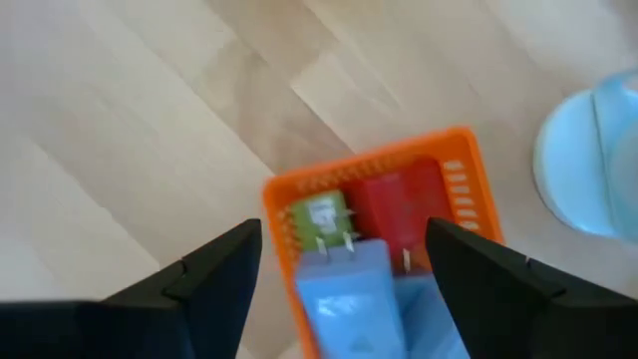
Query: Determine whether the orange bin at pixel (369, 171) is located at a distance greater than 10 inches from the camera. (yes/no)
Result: no
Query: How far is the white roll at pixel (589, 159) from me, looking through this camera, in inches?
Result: 8.5 inches
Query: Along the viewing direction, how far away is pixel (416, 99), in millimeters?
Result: 223 millimeters
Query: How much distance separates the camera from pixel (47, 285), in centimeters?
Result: 20.0 centimeters
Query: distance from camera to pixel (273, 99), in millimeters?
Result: 215 millimeters
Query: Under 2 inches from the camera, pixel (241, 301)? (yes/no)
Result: no
